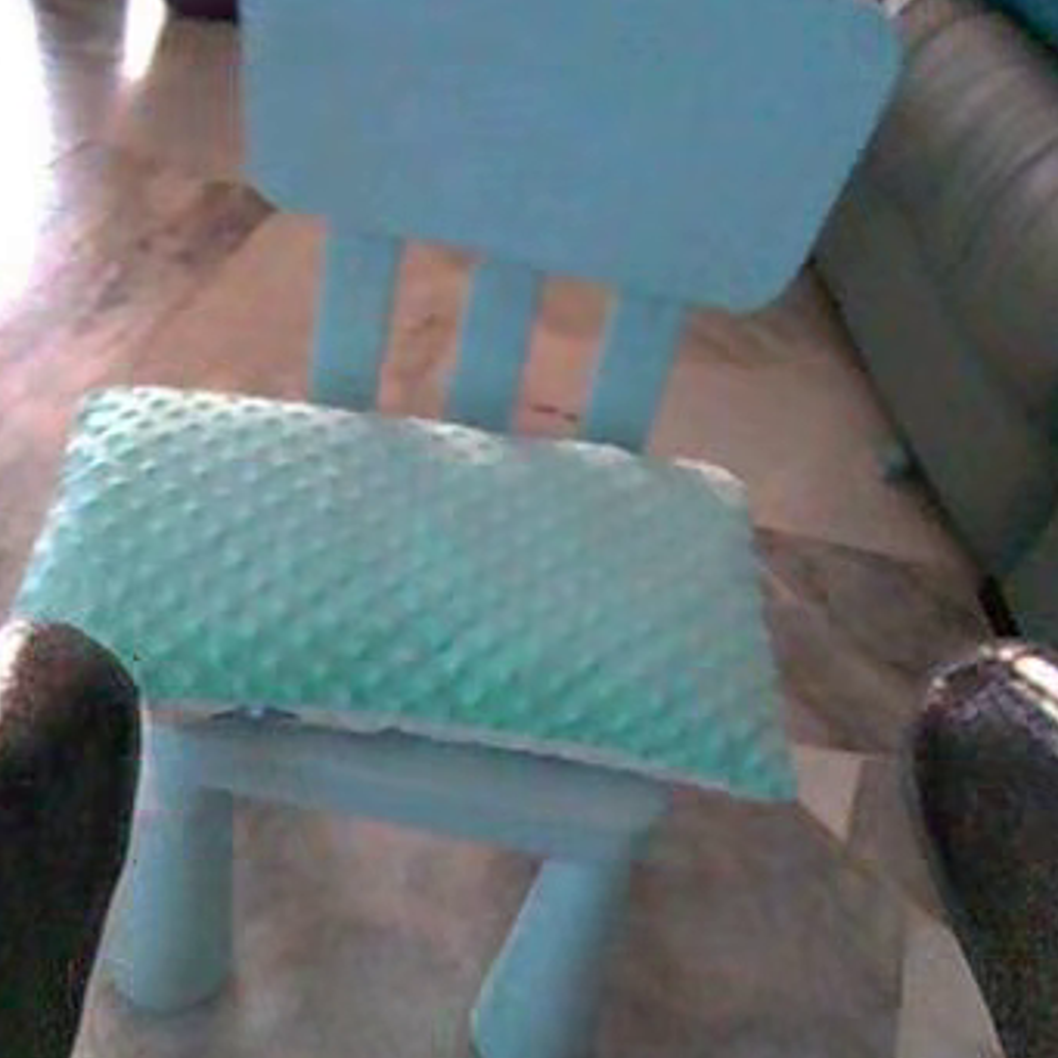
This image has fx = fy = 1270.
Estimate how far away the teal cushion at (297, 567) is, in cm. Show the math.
Physical size ≈ 40.5 cm
Edge pixels: (44, 531), (763, 633)
Apparent size = √((763 − 44)² + (633 − 531)²) = 726 px
Depth = focal length × physical size ÷ apparent size = 1270 × 40.5 ÷ 726 = 70.8 cm
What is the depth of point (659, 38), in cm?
69.2
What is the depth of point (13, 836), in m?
0.076
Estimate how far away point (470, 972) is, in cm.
95.2
